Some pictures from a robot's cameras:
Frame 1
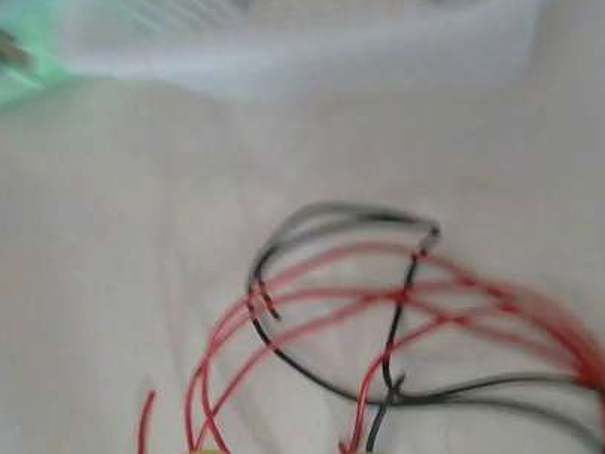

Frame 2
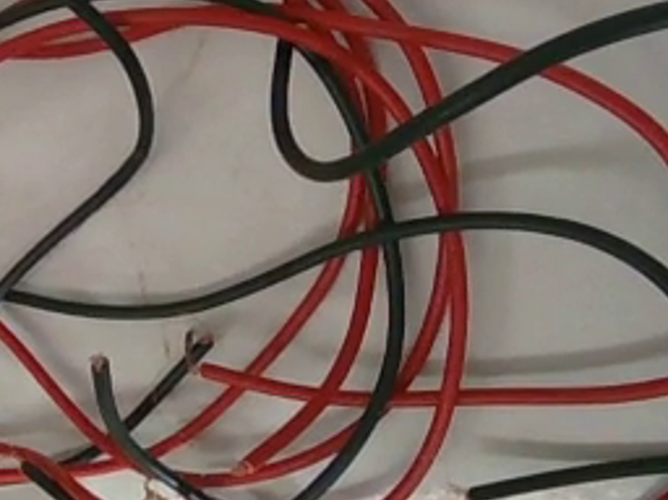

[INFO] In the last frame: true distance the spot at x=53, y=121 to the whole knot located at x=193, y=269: 4.7 cm
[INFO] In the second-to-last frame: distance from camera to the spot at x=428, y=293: 27.7 cm
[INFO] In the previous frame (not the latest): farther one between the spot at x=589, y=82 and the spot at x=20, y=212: the spot at x=20, y=212
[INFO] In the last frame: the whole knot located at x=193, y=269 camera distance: 22.1 cm
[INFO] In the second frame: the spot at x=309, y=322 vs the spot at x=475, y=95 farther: the spot at x=309, y=322
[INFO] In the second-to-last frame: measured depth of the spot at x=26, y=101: 51.6 cm
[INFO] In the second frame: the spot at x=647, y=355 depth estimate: 19.7 cm
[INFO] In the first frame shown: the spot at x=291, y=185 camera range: 34.0 cm
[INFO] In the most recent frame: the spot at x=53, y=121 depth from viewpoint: 22.4 cm
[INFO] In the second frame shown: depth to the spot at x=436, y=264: 20.4 cm
